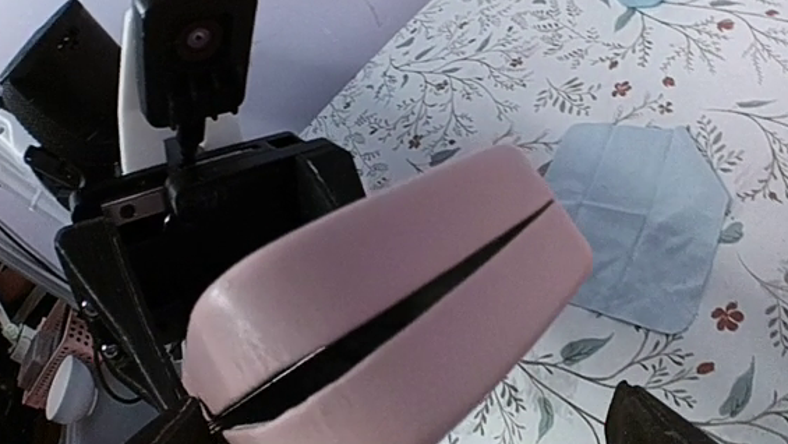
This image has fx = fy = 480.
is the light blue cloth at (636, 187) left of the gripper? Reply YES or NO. NO
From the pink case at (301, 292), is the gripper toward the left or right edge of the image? right
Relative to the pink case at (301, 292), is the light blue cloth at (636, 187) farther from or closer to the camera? farther
